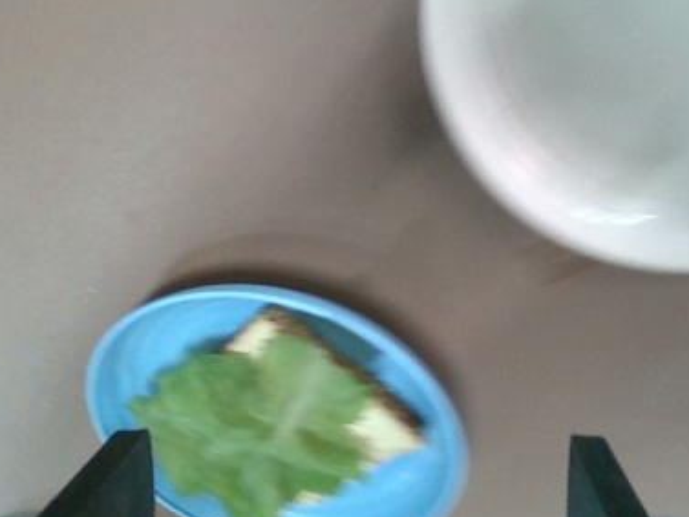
Which word, right or left, makes 'the crinkly green lettuce leaf is not to the ___ of the gripper' true from the camera's view?
right
If you push the crinkly green lettuce leaf sideways from its right side, as seen from the camera, does it move toward the gripper or away from the gripper?
away from the gripper
